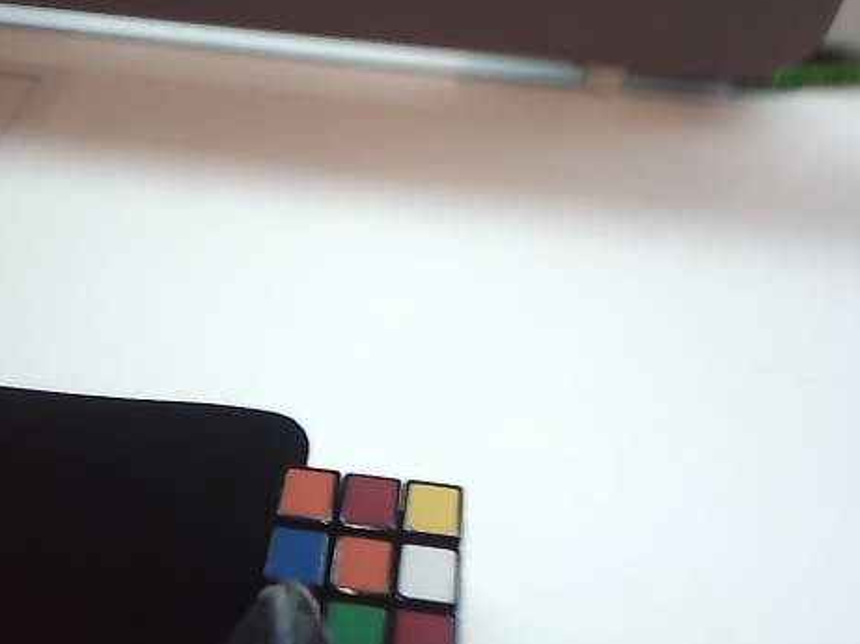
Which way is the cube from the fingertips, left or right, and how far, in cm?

right: 1.0

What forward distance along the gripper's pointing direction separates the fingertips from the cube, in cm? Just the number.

9.9

